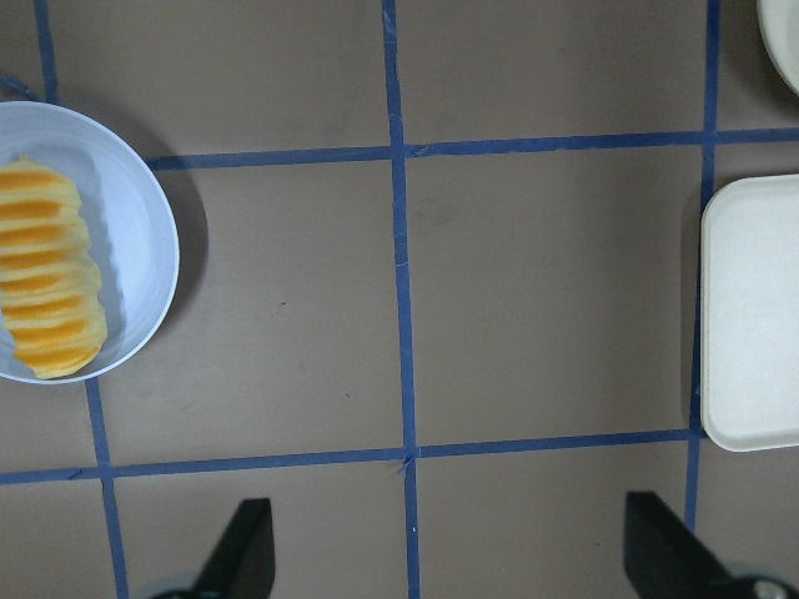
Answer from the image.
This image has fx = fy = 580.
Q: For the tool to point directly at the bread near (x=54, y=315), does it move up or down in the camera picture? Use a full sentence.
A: It has to go up to point at the bread.
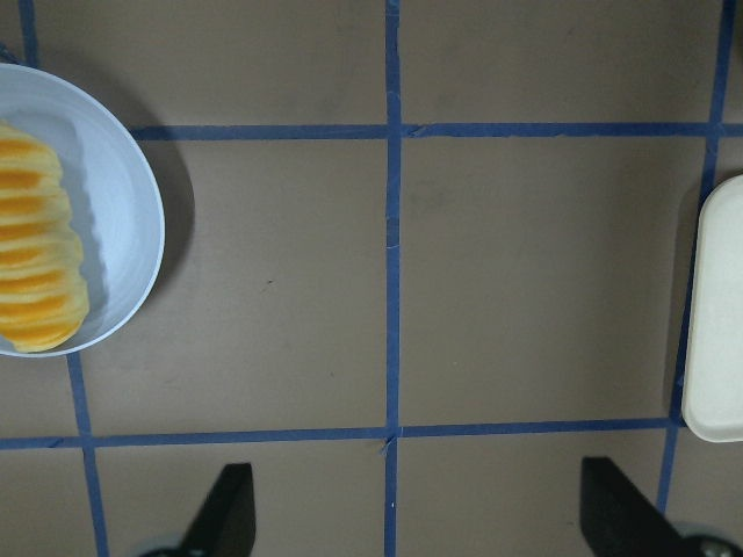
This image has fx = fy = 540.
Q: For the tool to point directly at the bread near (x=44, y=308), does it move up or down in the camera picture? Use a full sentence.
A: It has to go up to point at the bread.
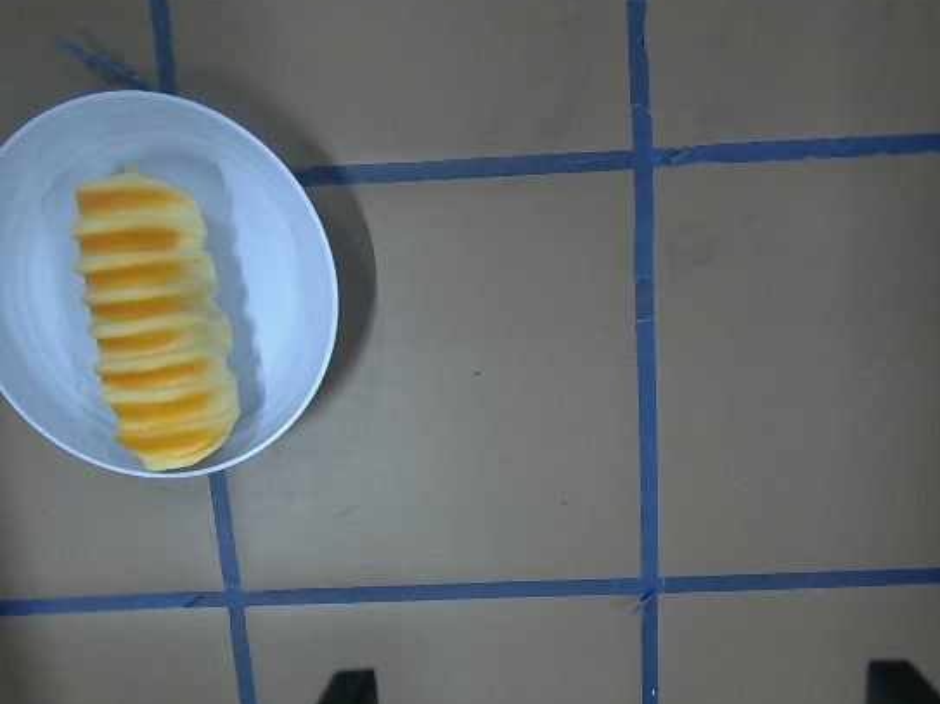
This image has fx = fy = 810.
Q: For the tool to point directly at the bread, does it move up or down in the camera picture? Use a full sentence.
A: It has to go up to point at the bread.
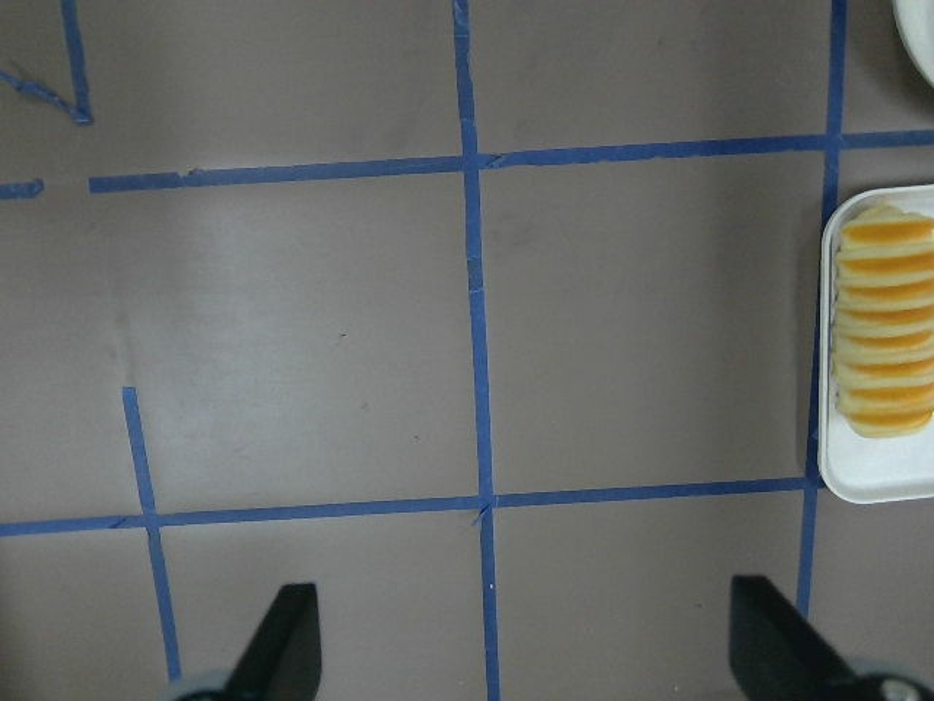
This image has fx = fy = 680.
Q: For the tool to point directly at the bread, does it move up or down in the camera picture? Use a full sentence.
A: It has to go up to point at the bread.
